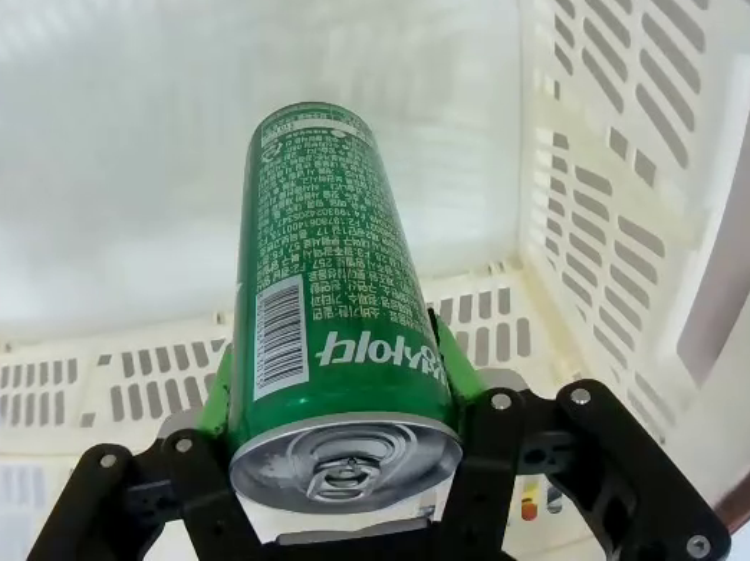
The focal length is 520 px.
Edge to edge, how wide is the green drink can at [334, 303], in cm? 4.8 cm
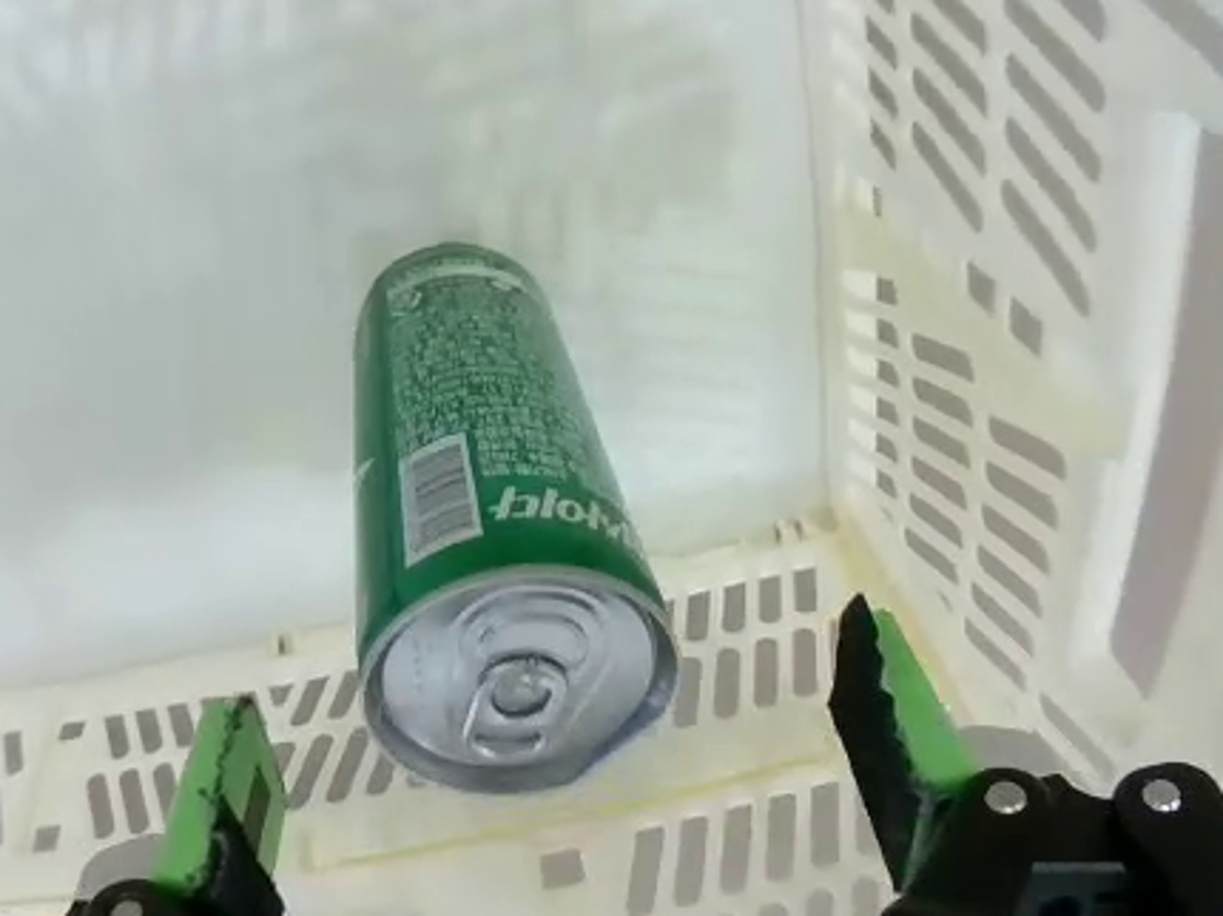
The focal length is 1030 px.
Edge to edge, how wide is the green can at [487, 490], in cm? 4.9 cm
